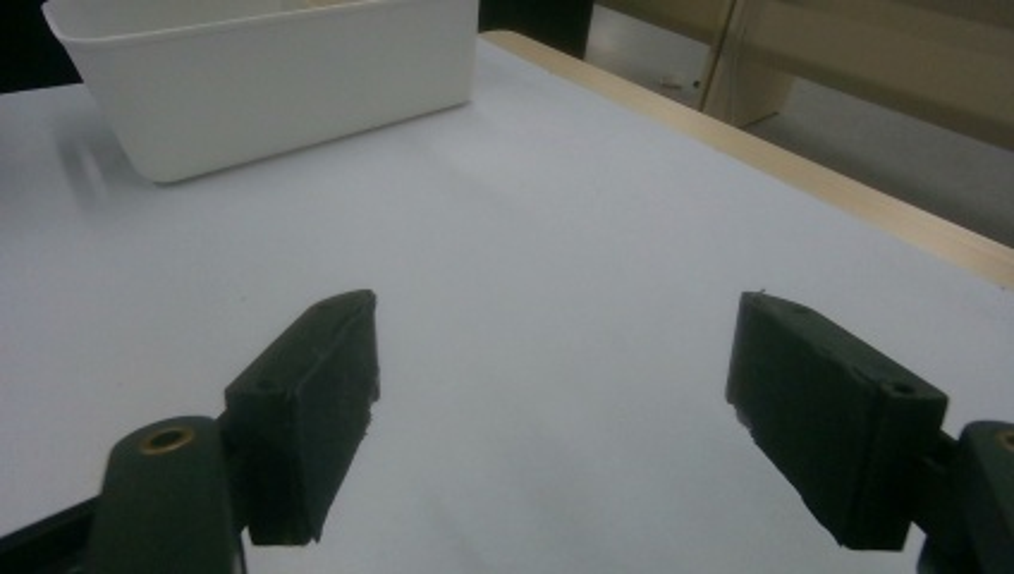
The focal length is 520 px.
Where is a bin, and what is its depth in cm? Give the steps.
Position in the image: (276, 72)
Opposite edges: (92, 90), (469, 90)
Size in pixels = 469 − 92 = 377 px
Real size ≈ 25.2 cm
Depth = focal length × real size ÷ size in pixels = 520 × 25.2 ÷ 377 = 34.8 cm
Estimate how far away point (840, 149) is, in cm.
189.7
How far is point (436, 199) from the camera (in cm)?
34.5
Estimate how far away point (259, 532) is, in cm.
6.8
